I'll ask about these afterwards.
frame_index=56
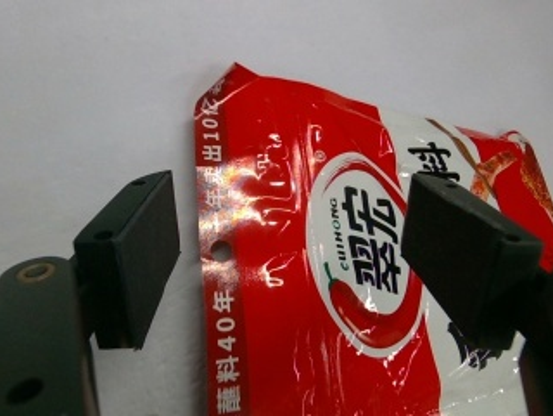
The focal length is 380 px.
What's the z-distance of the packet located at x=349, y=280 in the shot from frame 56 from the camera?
~148 millimeters

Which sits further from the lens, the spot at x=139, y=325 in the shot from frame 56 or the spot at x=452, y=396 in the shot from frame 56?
the spot at x=452, y=396 in the shot from frame 56

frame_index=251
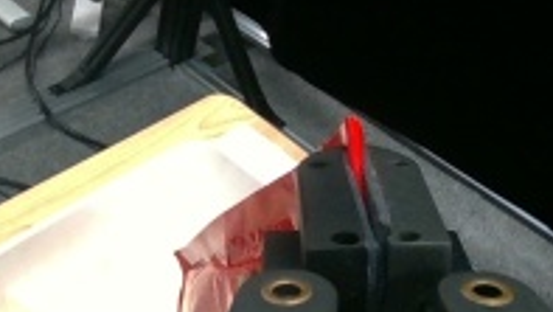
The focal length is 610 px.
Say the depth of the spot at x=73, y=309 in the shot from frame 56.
~60 millimeters

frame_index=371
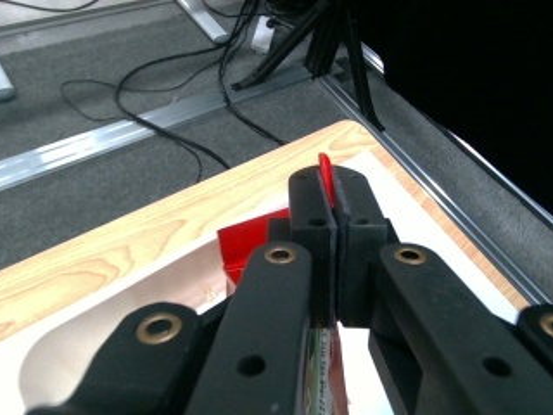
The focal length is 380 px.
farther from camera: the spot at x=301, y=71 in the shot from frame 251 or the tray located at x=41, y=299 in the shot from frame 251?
the spot at x=301, y=71 in the shot from frame 251

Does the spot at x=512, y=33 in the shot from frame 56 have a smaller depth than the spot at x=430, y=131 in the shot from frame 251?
yes

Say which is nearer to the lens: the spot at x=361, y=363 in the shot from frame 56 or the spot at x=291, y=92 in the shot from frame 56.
the spot at x=361, y=363 in the shot from frame 56

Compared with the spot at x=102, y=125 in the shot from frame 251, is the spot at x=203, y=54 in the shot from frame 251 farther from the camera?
yes

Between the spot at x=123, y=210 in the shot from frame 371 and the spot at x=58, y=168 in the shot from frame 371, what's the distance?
~219 millimeters

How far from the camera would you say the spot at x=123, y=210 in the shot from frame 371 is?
~1036 millimeters

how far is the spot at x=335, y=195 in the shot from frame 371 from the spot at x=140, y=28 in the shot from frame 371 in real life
~1577 millimeters

